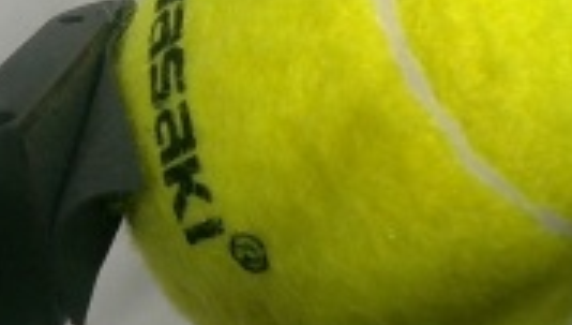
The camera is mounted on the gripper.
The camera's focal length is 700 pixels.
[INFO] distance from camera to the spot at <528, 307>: 0.063 m
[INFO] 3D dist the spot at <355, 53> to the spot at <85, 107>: 0.036 m
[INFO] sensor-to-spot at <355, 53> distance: 0.055 m
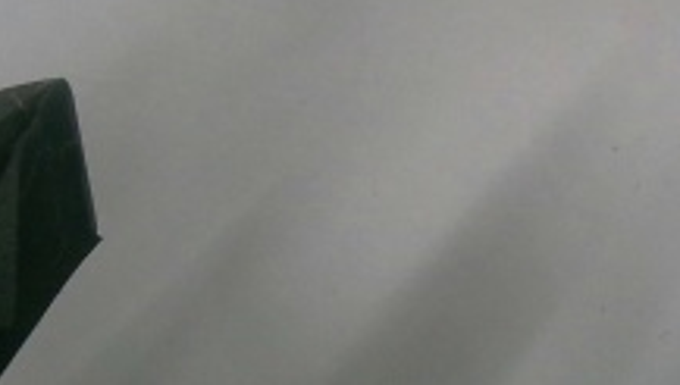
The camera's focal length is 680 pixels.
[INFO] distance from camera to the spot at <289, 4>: 0.139 m
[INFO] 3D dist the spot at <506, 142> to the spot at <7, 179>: 0.093 m
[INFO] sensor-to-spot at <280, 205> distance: 0.128 m
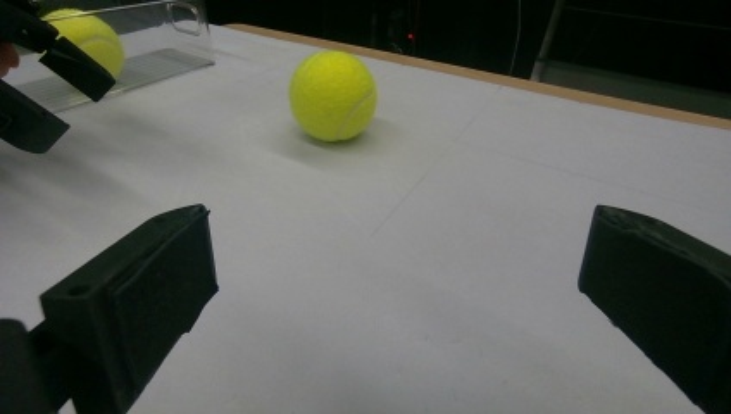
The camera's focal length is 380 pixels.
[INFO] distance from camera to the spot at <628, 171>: 0.276 m
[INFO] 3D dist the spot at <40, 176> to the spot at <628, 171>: 0.411 m
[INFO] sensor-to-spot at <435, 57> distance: 1.778 m
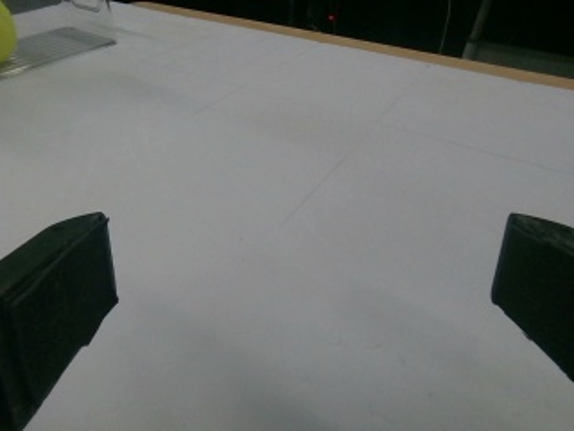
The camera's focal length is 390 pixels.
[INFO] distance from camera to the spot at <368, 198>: 0.217 m
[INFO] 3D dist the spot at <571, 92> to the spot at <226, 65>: 0.304 m
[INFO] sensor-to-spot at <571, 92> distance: 0.342 m
